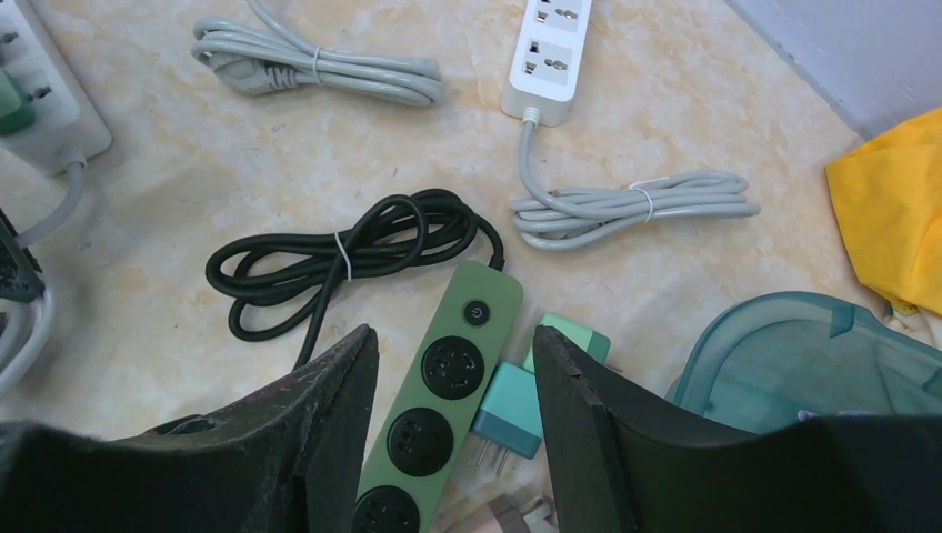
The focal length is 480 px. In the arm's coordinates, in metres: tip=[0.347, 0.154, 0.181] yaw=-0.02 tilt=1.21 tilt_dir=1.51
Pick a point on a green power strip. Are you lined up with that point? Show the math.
Green power strip: pixel (407, 469)
Spot straight below the gripper: (432, 382)
Gap right in the image ≈ -0.012 m
Gap up in the image ≈ -0.046 m
Image right, in the arm's axes = (cos(yaw), sin(yaw)) = (cos(-0.02), sin(-0.02)) = (1.000, -0.020)
Image up, in the arm's axes = (-sin(yaw), cos(yaw)) = (0.020, 1.000)
Move = gap right * image right + gap up * image up = -0.012 * (1.000, -0.020) + (-0.046) * (0.020, 1.000) = (-0.013, -0.046) m
New position = tip + move = (0.347, 0.154) + (-0.013, -0.046) = (0.334, 0.108) m
Length of the move = sqrt((-0.013)^2 + (-0.046)^2) = 0.048 m
Lined up (within 0.02 m)? 0.048 >= 0.02, so no
